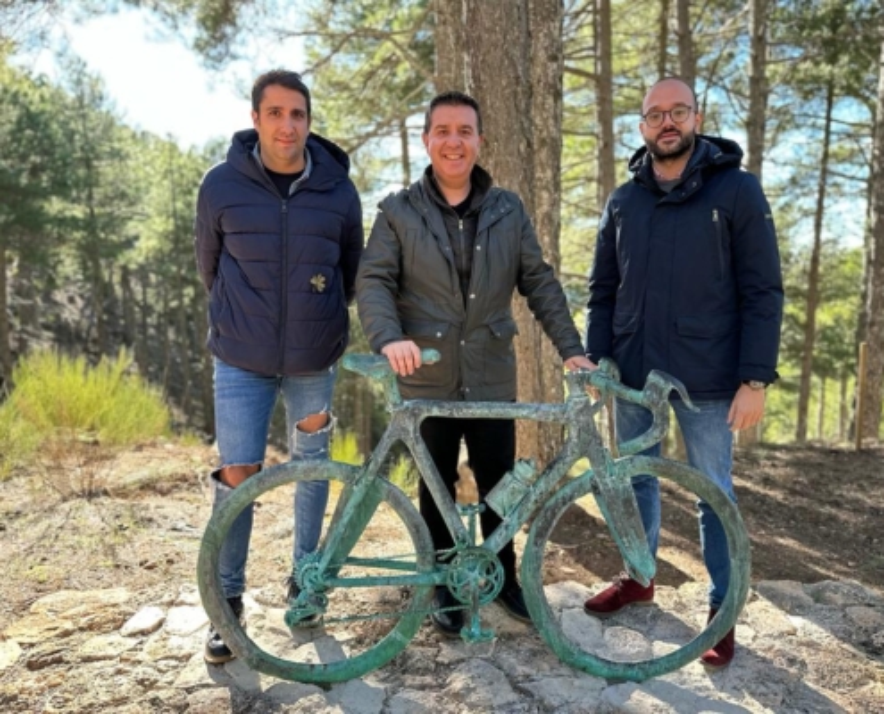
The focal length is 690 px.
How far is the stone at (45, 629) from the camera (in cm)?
283.2
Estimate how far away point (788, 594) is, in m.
3.188
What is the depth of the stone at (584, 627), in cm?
281.4
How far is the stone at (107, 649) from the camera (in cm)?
269.3
